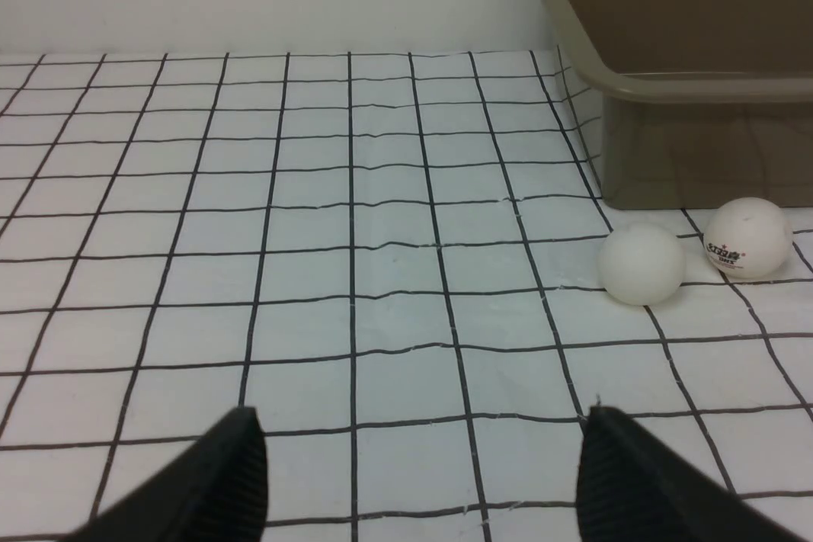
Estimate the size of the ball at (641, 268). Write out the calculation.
Physical span ≈ 3.9 cm
Edge pixels: (641, 222), (641, 305)
Span in pixels = 305 − 222 = 83 px
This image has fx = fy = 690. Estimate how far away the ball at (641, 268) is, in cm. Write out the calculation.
Distance = focal length × physical span / span in pixels = 690 × 3.9 / 83 = 32.4 cm
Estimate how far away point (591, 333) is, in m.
0.327
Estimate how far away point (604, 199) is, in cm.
40.2
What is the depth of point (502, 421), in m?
0.288
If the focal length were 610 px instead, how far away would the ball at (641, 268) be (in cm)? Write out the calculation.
Distance = focal length × physical span / span in pixels = 610 × 3.9 / 83 = 28.7 cm
